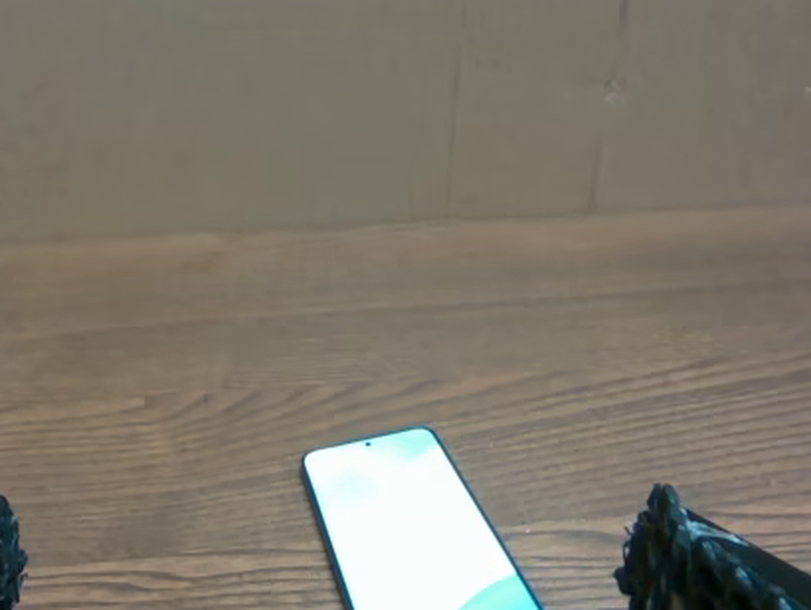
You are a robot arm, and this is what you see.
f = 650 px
> Work out how far left or right the phone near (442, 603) is from the claw. Report lengths in cm.
right: 4.5cm
> How far above or below the gripper's pointing line does the phone sit in the in-hand camera? Report lengths in cm.
down: 15.5cm
> Does the TCP fall short of the phone after 7cm along its heading?
yes
